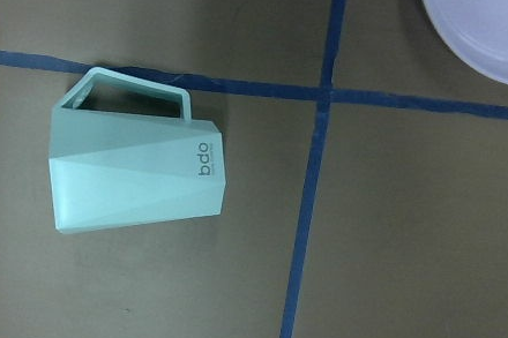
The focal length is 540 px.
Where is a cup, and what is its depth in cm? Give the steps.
Position in the image: (136, 174)
Opposite edges: (49, 154), (222, 135)
Size in pixels = √((222 - 49)² + (154 - 135)²) = 174 px
True size ≈ 10.6 cm
Depth = focal length · true size / size in pixels = 540 · 10.6 / 174 = 32.9 cm
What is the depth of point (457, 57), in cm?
38.9
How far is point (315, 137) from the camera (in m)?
0.397
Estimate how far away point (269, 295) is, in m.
0.427
